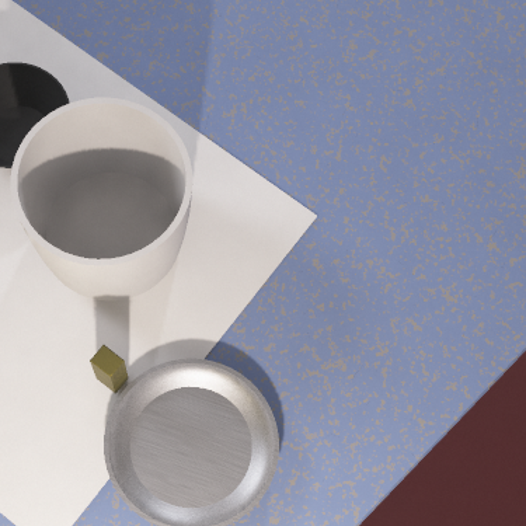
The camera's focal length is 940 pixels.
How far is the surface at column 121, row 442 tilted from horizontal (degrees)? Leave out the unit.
31
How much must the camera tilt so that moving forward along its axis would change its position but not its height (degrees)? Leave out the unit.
70
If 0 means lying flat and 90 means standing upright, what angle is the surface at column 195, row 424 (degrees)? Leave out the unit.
0
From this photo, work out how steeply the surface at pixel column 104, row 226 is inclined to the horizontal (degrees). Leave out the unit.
0
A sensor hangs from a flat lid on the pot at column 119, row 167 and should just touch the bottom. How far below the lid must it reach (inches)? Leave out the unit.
4.1
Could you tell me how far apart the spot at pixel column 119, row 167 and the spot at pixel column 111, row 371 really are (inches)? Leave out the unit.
7.7
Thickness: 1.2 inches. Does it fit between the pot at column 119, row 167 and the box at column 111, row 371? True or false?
true
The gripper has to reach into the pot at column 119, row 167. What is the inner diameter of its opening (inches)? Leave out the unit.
4.9
